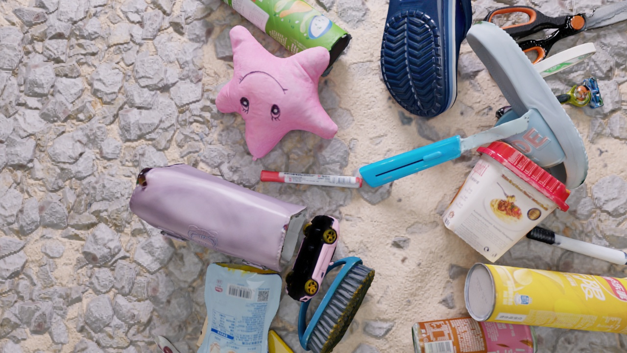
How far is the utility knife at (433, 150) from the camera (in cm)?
57.7
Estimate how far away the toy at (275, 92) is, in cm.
61.9
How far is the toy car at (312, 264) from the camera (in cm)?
61.4
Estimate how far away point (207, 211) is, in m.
0.536
